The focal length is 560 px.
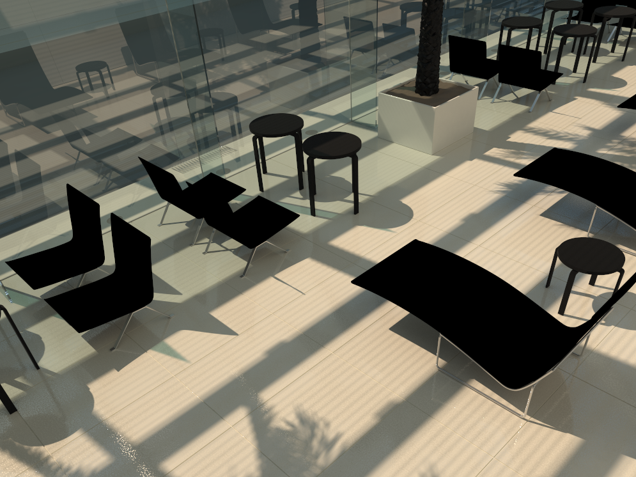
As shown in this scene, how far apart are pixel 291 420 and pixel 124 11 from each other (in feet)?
15.0

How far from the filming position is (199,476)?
382 centimetres

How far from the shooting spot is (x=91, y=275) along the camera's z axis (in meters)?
6.11

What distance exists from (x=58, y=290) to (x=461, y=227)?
4.47 m

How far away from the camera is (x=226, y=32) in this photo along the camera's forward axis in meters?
7.20

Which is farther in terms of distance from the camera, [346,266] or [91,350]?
[346,266]

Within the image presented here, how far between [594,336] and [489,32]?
7884mm

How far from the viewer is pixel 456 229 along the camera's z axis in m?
6.44

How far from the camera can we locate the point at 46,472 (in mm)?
3929

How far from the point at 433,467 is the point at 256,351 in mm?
1893

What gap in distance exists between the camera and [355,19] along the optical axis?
847 centimetres

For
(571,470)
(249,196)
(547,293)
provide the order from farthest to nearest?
(249,196), (547,293), (571,470)

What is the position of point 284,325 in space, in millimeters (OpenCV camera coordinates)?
(-320, 811, 5204)

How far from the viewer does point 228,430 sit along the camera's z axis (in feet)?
13.7

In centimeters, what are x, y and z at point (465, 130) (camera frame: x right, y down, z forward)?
(213, -153, 849)

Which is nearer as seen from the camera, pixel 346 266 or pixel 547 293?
pixel 547 293

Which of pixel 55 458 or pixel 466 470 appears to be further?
pixel 55 458

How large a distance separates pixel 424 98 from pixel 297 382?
509cm

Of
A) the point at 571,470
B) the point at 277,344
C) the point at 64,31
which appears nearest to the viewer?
the point at 571,470

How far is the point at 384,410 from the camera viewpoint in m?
4.24

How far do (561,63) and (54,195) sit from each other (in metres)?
9.19

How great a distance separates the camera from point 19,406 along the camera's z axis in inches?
178

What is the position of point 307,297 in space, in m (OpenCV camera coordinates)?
(-0.10, 0.59, 5.54)
